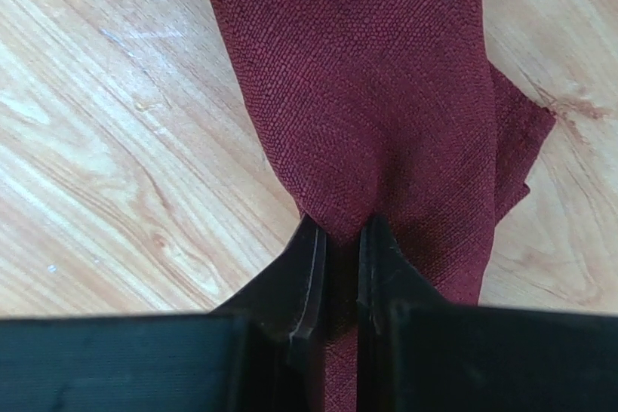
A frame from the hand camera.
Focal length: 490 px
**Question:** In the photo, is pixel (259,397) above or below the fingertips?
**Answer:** In the photo, pixel (259,397) is below the fingertips.

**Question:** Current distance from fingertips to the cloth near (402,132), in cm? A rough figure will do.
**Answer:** 4 centimeters from the fingertips.

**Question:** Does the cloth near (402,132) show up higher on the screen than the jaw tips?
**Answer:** Yes.

